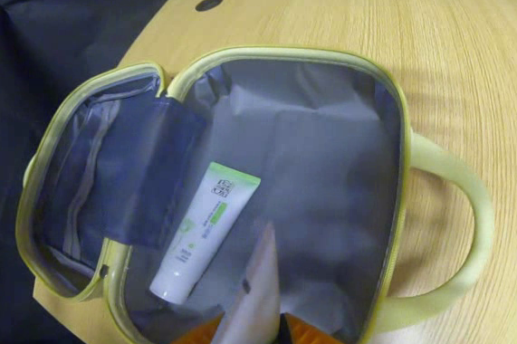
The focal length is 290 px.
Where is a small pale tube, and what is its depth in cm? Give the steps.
Position in the image: (228, 186)
Endpoints: (181, 222), (221, 244)
Apparent size = √((221 − 181)² + (244 − 222)²) = 46 px
Real size ≈ 4.5 cm
Depth = focal length × real size ÷ apparent size = 290 × 4.5 ÷ 46 = 28.4 cm
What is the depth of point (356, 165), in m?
0.24
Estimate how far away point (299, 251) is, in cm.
24.6
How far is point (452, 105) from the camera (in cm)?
23.1
